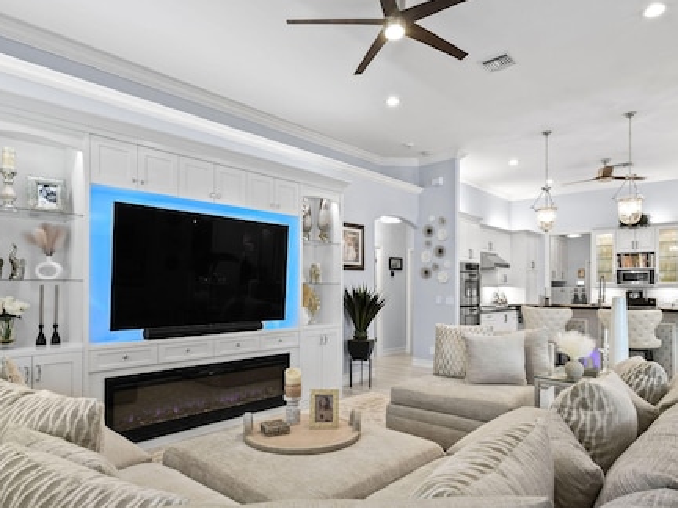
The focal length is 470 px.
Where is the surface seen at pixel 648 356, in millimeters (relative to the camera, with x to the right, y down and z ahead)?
(3477, 1163, 5226)

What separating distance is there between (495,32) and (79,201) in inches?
131

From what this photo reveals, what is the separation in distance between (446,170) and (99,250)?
487 cm

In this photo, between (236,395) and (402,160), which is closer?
(236,395)

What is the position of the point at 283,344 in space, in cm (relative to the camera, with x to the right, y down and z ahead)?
(-55, 90, 456)

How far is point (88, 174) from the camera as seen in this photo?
3354 mm

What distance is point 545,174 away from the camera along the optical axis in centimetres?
788

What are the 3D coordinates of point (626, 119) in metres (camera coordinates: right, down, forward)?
(3.27, -1.51, 5.44)

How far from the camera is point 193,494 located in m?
1.68

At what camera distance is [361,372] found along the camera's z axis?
597 centimetres

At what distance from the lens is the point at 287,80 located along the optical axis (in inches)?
173

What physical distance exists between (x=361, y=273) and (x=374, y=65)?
2.93 metres

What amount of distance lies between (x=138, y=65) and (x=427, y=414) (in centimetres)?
372

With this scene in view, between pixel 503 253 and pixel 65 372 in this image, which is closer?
pixel 65 372

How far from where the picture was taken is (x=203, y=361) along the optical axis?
391cm

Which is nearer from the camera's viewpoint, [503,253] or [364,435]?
[364,435]

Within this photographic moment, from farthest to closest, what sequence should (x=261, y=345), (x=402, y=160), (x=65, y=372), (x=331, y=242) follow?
(x=402, y=160) > (x=331, y=242) > (x=261, y=345) > (x=65, y=372)

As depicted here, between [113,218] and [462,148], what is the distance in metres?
4.70

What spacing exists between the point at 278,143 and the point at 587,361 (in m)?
3.76

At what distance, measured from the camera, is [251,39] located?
146 inches

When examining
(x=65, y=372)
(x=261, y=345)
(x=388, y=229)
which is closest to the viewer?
(x=65, y=372)

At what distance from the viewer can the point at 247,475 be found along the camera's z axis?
1937mm

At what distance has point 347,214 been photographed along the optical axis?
241 inches
